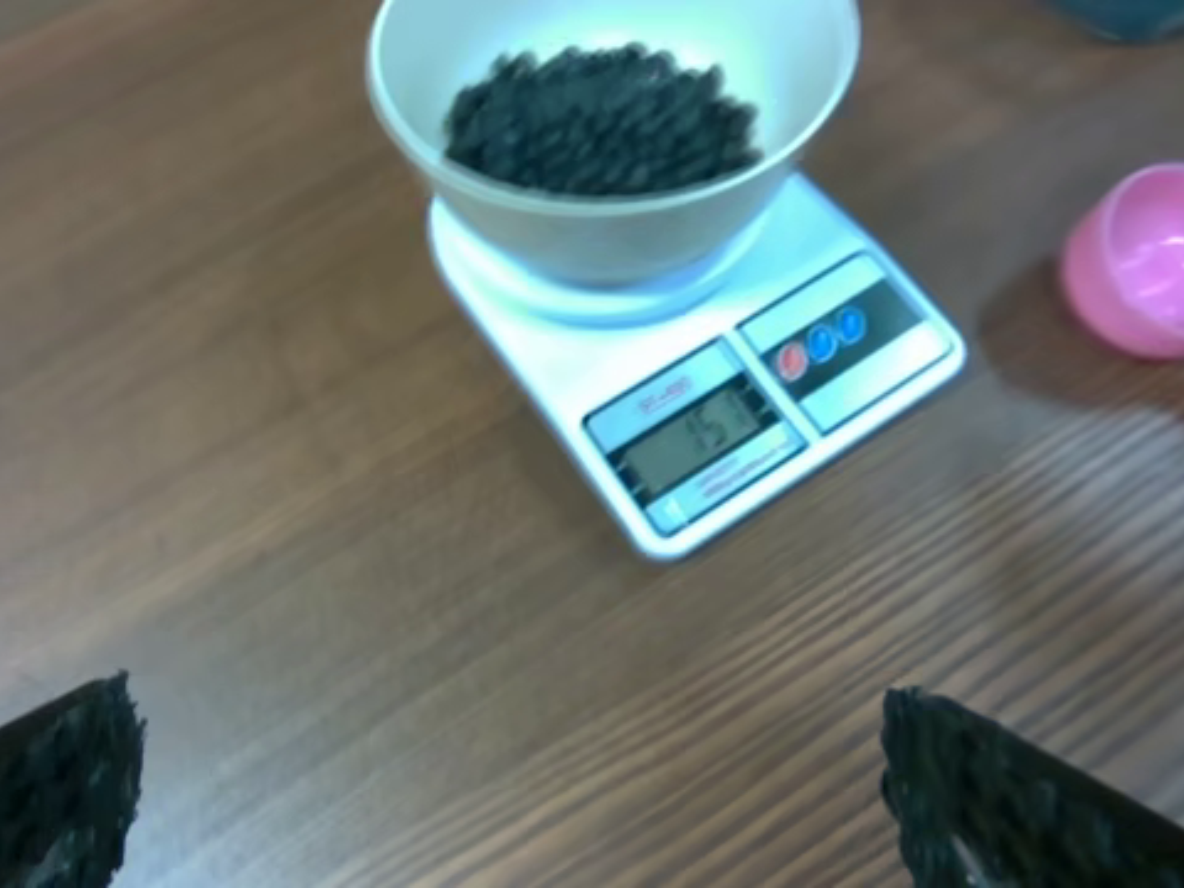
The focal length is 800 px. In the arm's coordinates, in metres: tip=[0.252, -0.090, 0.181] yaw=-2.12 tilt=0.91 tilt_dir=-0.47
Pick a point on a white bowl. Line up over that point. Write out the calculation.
White bowl: pixel (783, 40)
Where the gripper would land: (588, 798)
Offset right in the image ≈ 0.084 m
Offset up in the image ≈ 0.266 m
Image right, in the arm's axes = (cos(yaw), sin(yaw)) = (cos(-2.12), sin(-2.12)) = (-0.522, -0.853)
Image up, in the arm's axes = (-sin(yaw), cos(yaw)) = (0.853, -0.522)
Move = offset right × image right + offset up × image up = 0.084 × (-0.522, -0.853) + 0.266 × (0.853, -0.522) = (0.183, -0.211) m
Target = tip + move = (0.252, -0.090) + (0.183, -0.211) = (0.435, -0.301) m
Length of the move = √(0.183² + (-0.211)²) = 0.279 m
Lined up before the move (within 0.02 m)? 0.279 ≥ 0.02, so no
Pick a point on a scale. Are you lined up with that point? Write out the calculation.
Scale: pixel (711, 378)
Where the gripper would land: (588, 798)
Offset right in the image ≈ 0.051 m
Offset up in the image ≈ 0.147 m
Image right, in the arm's axes = (cos(yaw), sin(yaw)) = (cos(-2.12), sin(-2.12)) = (-0.522, -0.853)
Image up, in the arm's axes = (-sin(yaw), cos(yaw)) = (0.853, -0.522)
Move = offset right × image right + offset up × image up = 0.051 × (-0.522, -0.853) + 0.147 × (0.853, -0.522) = (0.099, -0.120) m
Target = tip + move = (0.252, -0.090) + (0.099, -0.120) = (0.351, -0.210) m
Length of the move = √(0.099² + (-0.120)²) = 0.156 m
Lined up (within 0.02 m)? 0.156 ≥ 0.02, so no
